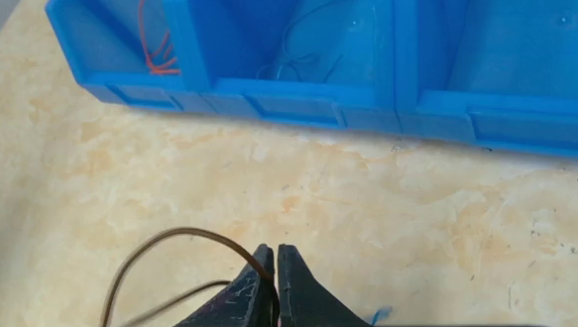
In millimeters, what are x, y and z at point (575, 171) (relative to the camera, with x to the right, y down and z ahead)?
(167, 5, 248)

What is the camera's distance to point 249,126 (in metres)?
0.37

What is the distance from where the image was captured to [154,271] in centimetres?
33.7

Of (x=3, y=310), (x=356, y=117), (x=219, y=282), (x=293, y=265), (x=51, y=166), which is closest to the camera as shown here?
(x=293, y=265)

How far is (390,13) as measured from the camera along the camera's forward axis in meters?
0.23

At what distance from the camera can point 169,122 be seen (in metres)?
0.41

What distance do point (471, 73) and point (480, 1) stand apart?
0.215 ft

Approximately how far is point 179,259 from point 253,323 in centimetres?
26.9

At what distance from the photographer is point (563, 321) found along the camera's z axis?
21.6 centimetres

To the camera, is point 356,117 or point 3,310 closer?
point 356,117

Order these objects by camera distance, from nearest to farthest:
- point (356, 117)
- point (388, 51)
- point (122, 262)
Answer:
point (388, 51) < point (356, 117) < point (122, 262)

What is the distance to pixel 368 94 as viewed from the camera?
0.866 feet

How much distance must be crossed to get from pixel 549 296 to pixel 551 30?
0.18m

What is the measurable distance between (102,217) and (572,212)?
364 mm

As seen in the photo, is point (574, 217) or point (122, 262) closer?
point (574, 217)

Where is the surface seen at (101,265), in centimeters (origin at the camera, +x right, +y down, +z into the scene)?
(-16.1, 8.8, 36.2)

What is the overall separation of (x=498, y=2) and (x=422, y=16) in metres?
0.13

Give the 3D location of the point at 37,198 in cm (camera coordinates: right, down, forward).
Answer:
(-26.1, 3.7, 44.0)

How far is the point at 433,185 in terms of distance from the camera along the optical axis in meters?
0.28

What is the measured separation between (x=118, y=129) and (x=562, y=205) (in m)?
0.39

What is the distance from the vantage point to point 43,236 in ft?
1.34

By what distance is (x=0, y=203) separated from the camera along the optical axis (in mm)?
462
